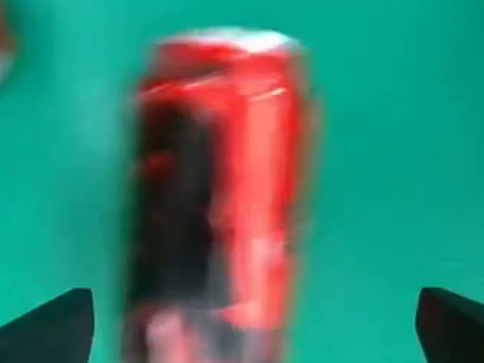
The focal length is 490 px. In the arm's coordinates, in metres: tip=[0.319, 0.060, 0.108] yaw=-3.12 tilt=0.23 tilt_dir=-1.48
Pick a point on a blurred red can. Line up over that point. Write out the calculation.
Blurred red can: at (216, 210)
Where the gripper would land: (256, 271)
Gap right in the image: about -0.013 m
Gap up in the image: about 0.019 m
Image right, in the arm's axes = (cos(yaw), sin(yaw)) = (cos(-3.12), sin(-3.12)) = (-1.000, -0.022)
Image up, in the arm's axes = (-sin(yaw), cos(yaw)) = (0.022, -1.000)
Move = gap right * image right + gap up * image up = -0.013 * (-1.000, -0.022) + 0.019 * (0.022, -1.000) = (0.013, -0.019) m
Goal = tip + move = (0.319, 0.060) + (0.013, -0.019) = (0.332, 0.041) m
Length of the move = sqrt(0.013^2 + (-0.019)^2) = 0.023 m
Lined up already (within 0.02 m)? 0.023 >= 0.02, so no
